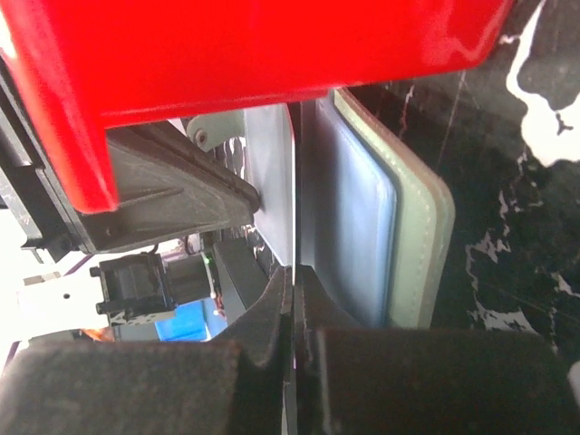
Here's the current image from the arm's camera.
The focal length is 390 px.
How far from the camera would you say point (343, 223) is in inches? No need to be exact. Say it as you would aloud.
Five inches
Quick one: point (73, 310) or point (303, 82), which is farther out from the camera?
Point (73, 310)
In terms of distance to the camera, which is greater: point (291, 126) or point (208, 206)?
Point (208, 206)
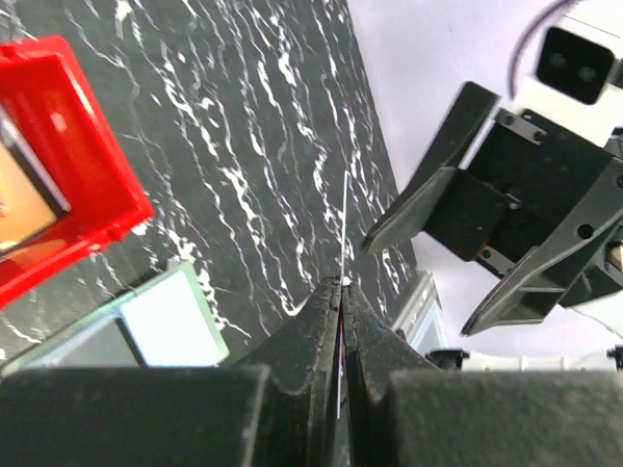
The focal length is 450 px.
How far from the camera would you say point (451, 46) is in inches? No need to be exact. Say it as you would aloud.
Twenty-eight inches
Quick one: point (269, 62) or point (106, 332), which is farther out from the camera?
Point (269, 62)
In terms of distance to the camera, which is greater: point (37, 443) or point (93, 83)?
Point (93, 83)
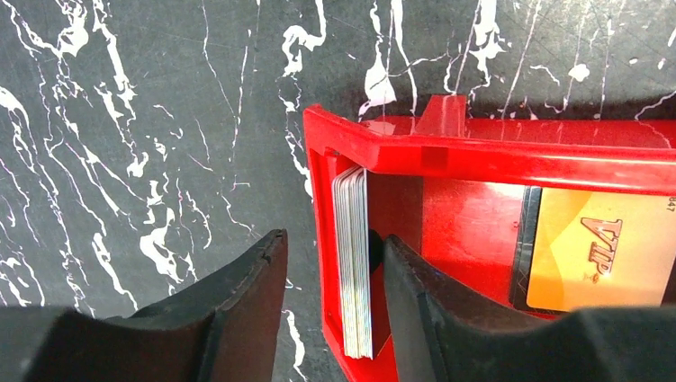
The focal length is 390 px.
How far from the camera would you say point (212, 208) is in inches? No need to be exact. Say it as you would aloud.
Nine inches
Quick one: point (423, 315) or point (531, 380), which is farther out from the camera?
Point (423, 315)
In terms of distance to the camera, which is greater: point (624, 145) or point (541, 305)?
Point (541, 305)
